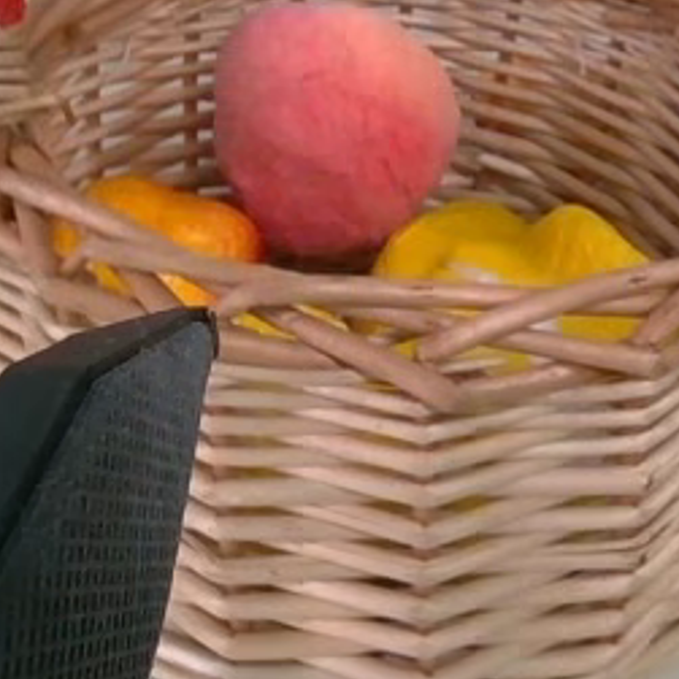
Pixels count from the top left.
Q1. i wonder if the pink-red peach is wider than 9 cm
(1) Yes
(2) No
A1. 2

